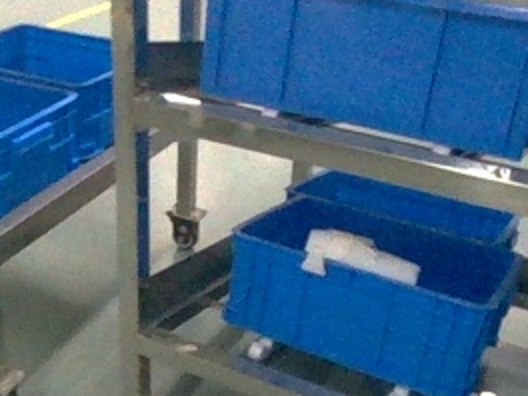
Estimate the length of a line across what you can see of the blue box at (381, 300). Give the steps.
Actual size ≈ 41.3 cm
Endpoints: (235, 261), (496, 331)
Apparent size = √((496 - 235)² + (331 - 261)²) = 270 px
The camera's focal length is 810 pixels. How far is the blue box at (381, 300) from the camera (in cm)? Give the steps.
Depth = focal length · actual size / apparent size = 810 · 41.3 / 270 = 123.9 cm
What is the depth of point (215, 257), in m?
1.561
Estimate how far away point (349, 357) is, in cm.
128.0
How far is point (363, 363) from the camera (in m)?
1.271
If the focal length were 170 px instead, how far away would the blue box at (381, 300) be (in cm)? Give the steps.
Depth = focal length · actual size / apparent size = 170 · 41.3 / 270 = 26.0 cm
